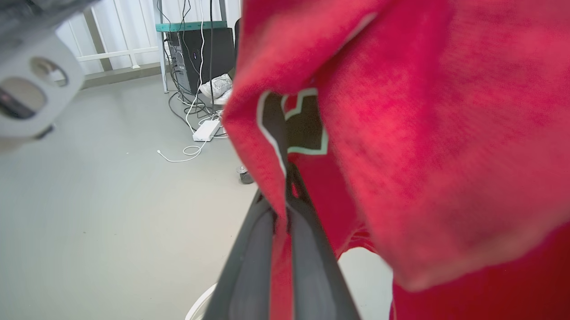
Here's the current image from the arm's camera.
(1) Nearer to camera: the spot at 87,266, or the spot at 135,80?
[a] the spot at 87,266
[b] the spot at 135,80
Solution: a
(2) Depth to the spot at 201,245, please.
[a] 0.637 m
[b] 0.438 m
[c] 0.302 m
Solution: a
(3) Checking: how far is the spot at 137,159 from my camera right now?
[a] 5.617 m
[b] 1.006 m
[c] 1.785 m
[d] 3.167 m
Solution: b
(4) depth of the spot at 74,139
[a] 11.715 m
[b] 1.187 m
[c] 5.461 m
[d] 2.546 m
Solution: b
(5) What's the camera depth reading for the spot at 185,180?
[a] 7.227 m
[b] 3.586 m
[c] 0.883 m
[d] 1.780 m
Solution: c
